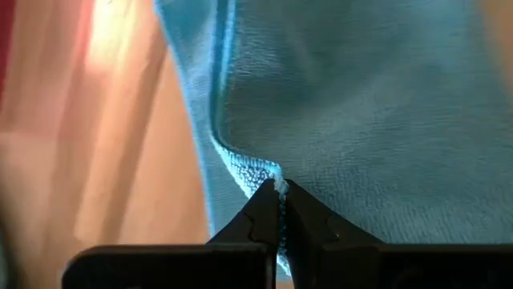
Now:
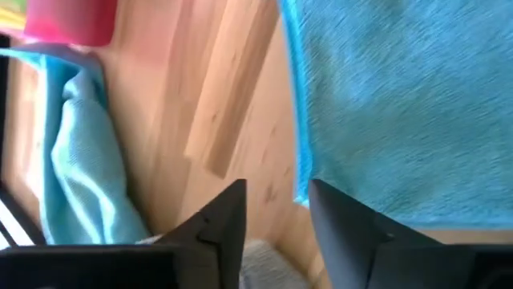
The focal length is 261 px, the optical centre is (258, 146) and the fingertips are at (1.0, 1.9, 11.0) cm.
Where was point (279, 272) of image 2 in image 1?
out of view
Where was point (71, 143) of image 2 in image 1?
out of view
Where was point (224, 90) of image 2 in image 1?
[110, 169]
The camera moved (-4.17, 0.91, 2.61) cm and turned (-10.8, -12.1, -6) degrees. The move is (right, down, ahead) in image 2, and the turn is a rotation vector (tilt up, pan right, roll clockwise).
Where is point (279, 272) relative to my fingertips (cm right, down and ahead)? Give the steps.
Same point in image 1: out of view, so can't triangulate
Depth by eye ≈ 16.0 cm
Right of the camera = (x − centre x) × depth ÷ focal length = (279 − 258) × 16.0 ÷ 261 = 1.3 cm
Down from the camera = (y − centre y) × depth ÷ focal length = (272 − 146) × 16.0 ÷ 261 = 7.7 cm
From the fingertips = (right, down, depth) − fingertips = (1.3, 7.7, 16.0) − (1.0, 1.9, 11.0) = (0.3, 5.8, 5.0) cm
Between the fingers? no
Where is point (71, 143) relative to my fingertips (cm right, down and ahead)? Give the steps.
Same point in image 1: out of view, so can't triangulate
Depth by eye ≈ 21.7 cm
Right of the camera ≈ -15.8 cm
Down from the camera ≈ -0.3 cm
From the fingertips = (right, down, depth) − fingertips = (-15.8, -0.3, 21.7) − (1.0, 1.9, 11.0) = (-16.8, -2.2, 10.7) cm
Between the fingers? no
